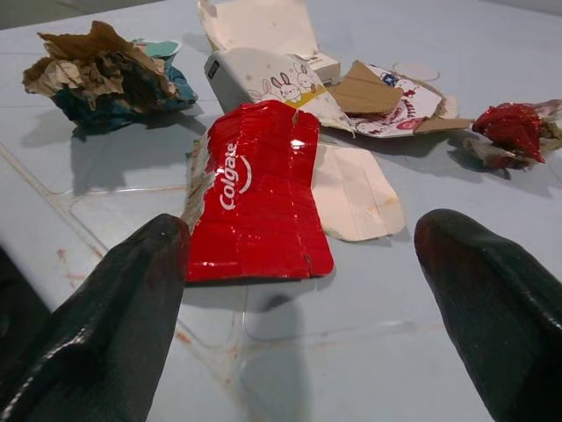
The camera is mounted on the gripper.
red box in view ... Yes.
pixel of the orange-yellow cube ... No orange-yellow cube visible.
point (88, 85) vs point (478, 381) closest ... point (478, 381)
nearest pick (point (345, 283), point (224, 390)) ... point (224, 390)
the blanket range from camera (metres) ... No blanket in this image.
